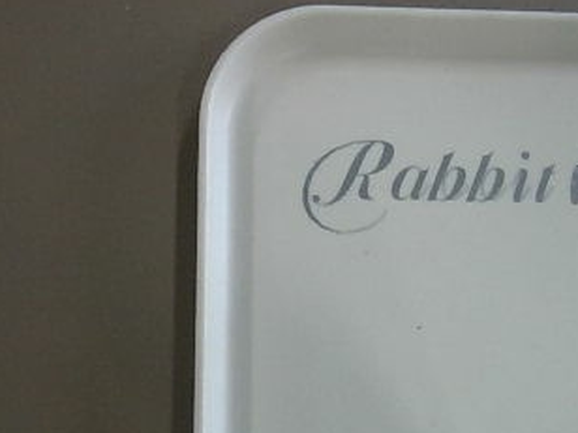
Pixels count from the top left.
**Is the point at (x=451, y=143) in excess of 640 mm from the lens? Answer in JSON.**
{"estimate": false}

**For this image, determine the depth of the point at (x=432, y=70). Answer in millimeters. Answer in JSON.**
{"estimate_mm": 260}

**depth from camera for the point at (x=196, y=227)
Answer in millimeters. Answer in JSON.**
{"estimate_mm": 247}

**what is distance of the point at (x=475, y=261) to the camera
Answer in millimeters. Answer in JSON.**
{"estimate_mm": 249}

